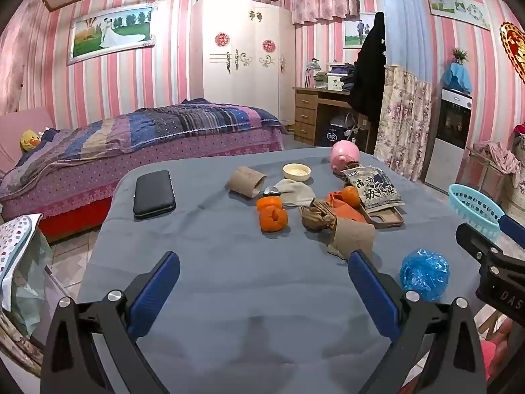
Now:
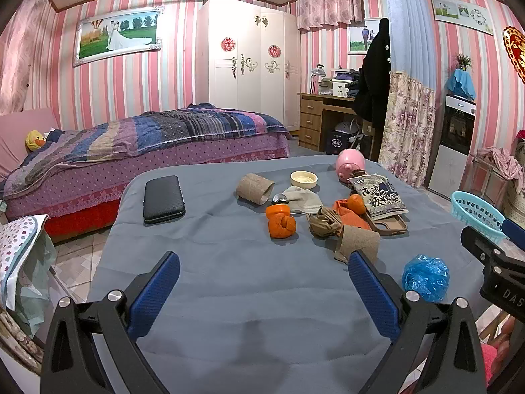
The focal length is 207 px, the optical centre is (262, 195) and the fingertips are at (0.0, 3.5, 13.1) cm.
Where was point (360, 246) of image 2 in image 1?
[354, 240]
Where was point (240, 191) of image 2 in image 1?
[231, 184]
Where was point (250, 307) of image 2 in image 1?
[247, 304]
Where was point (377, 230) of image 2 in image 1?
[372, 223]
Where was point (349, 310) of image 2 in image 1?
[346, 307]
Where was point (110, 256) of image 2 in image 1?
[101, 253]
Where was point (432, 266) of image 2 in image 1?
[432, 261]
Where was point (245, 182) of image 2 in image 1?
[236, 175]
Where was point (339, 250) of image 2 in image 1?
[332, 244]
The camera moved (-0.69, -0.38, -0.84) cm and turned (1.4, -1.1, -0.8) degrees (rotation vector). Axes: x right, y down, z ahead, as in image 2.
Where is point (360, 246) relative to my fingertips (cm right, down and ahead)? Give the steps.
Same point in image 1: (354, 240)
Lens distortion: too large to triangulate
Depth ≈ 24.4 cm
Right of the camera ≈ 12.8 cm
Down from the camera ≈ 6.7 cm
Offset = (right, down, depth) - fingertips = (12.8, 6.7, 24.4) - (0.0, 3.5, 13.1) = (12.8, 3.2, 11.3) cm
Is that point where the fingertips would close? no
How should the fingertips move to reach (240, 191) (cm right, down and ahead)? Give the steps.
Same point in image 1: (231, 184)
Lens distortion: small
Corrected for the turn = (231, 184) rotated by (-1.4, 1.1, 0.8) degrees = (235, 189)
Parallax in x = 235 - 240 = -5 px, too small to triangulate
Depth ≈ 38.9 cm
Right of the camera = (x - centre x) × depth / focal length = (240 - 262) × 38.9 / 207 = -4.1 cm
Down from the camera = (y - centre y) × depth / focal length = (191 - 195) × 38.9 / 207 = -0.8 cm
Offset = (right, down, depth) - fingertips = (-4.1, -0.8, 38.9) - (0.0, 3.5, 13.1) = (-4.1, -4.3, 25.8) cm
Is that point where the fingertips would close? no
